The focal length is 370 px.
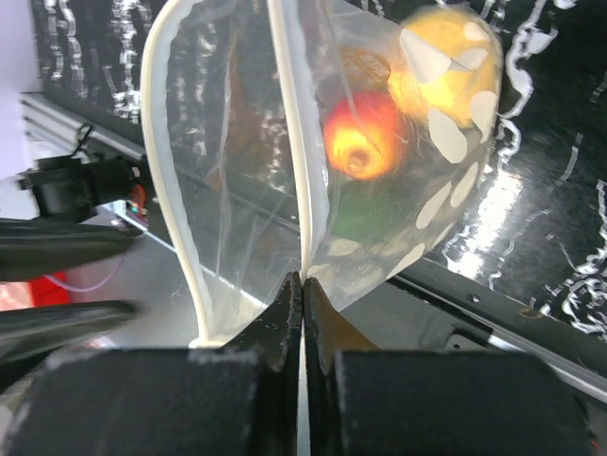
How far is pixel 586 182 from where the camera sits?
281mm

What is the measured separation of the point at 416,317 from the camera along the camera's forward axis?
0.39m

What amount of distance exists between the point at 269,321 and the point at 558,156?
0.29m

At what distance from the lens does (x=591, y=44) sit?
25.5 centimetres

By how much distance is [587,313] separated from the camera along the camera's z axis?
0.31m

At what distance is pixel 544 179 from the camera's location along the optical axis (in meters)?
0.29

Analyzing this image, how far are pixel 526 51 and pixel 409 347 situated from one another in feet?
0.97

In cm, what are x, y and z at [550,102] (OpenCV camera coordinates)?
(18.3, -9.8, 27.7)

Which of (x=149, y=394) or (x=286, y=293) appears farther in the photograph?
(x=286, y=293)

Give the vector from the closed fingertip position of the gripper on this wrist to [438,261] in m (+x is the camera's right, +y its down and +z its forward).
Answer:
(0.130, 0.010, 0.214)

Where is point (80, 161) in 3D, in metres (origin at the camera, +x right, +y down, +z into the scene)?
(-0.308, -0.096, 0.499)

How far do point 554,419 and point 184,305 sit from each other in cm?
62.8

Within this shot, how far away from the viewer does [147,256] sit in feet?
2.04

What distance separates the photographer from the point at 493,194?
0.32 m

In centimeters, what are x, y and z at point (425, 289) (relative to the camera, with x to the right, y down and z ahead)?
(12.4, 6.0, 38.9)

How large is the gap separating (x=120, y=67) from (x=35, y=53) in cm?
23.0

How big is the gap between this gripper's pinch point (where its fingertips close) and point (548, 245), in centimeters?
25.9

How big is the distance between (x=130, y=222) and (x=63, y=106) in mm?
235

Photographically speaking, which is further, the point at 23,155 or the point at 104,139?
the point at 23,155

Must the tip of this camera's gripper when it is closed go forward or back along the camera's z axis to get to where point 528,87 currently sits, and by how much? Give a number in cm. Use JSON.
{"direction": "forward", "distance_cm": 13.2}

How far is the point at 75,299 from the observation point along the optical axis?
2.754 ft

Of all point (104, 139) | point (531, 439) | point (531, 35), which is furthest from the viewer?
point (104, 139)

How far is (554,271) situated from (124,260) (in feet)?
2.12

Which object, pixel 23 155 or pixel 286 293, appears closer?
pixel 286 293

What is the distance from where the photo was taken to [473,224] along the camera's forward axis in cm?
33.5

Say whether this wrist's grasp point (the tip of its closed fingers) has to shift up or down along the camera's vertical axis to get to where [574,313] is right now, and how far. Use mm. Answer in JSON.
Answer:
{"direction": "down", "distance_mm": 50}

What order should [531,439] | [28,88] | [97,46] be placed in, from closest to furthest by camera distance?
1. [531,439]
2. [97,46]
3. [28,88]
